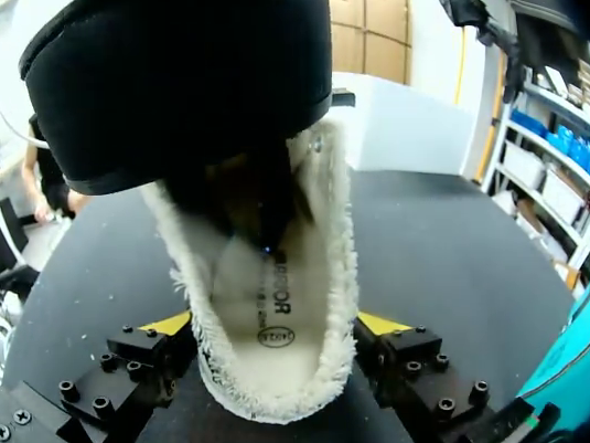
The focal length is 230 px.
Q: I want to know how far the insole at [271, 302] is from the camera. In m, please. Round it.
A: Roughly 0.11 m from the viewpoint.
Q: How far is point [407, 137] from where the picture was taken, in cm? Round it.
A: About 33 cm from the camera.
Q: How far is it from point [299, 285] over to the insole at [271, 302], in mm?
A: Around 17 mm, point to point.
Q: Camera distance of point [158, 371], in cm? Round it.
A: About 6 cm.
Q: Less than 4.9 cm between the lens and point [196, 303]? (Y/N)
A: N.
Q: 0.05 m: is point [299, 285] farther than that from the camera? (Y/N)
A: Y.
